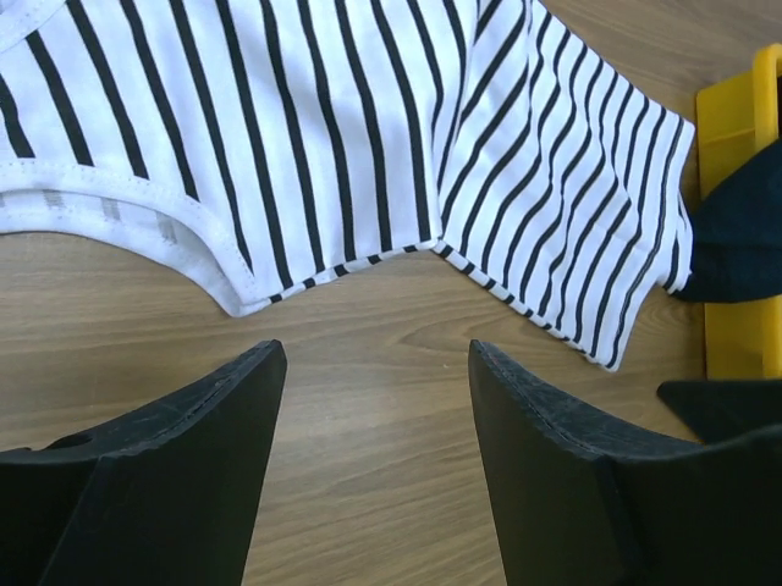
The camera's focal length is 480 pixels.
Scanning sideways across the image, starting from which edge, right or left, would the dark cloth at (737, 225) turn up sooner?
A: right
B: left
A

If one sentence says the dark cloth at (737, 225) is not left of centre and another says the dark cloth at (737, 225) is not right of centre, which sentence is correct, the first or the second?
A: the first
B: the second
A

